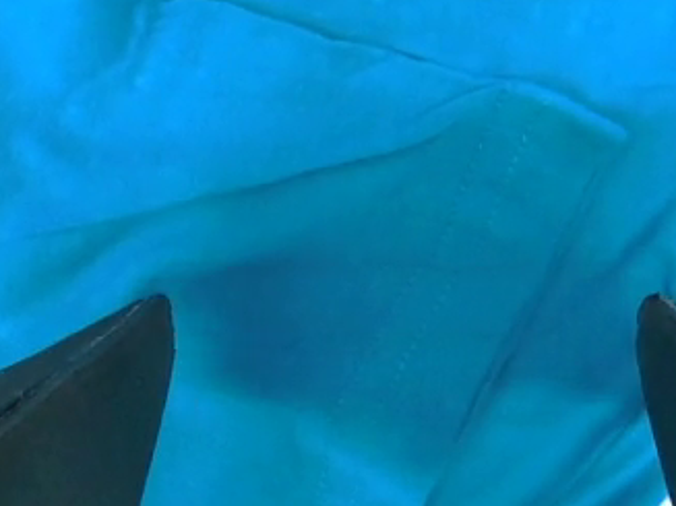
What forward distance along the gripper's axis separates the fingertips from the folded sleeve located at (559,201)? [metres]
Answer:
0.024
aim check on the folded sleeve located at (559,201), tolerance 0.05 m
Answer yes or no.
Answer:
yes
